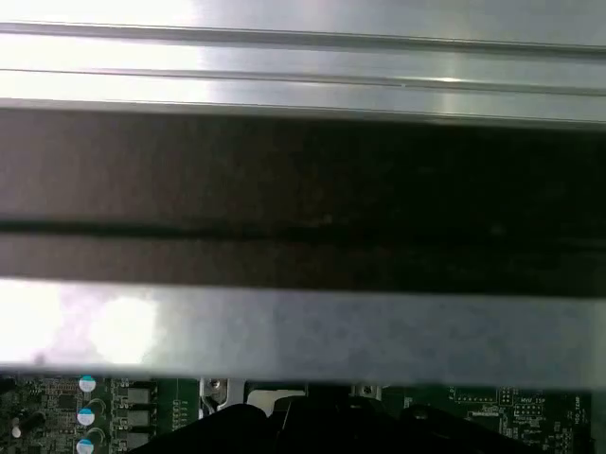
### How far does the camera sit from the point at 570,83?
Approximately 19.9 cm.

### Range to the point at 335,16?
Roughly 19.4 cm.

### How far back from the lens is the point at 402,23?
About 19.5 cm from the camera.

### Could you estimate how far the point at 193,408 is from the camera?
17.6 cm, roughly.

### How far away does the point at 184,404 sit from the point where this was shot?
Roughly 17.6 cm.

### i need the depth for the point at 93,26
19.2 cm from the camera.

